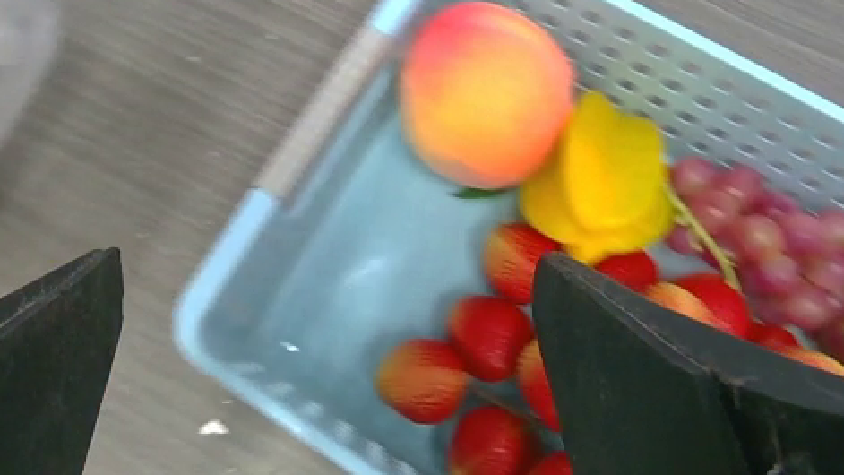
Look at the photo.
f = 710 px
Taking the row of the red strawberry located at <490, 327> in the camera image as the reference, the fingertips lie above it.
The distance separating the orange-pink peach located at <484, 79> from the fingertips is 16 cm.
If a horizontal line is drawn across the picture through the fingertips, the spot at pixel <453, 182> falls above it.
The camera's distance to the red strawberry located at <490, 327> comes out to 29 cm.
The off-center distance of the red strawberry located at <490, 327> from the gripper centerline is 7 cm right.
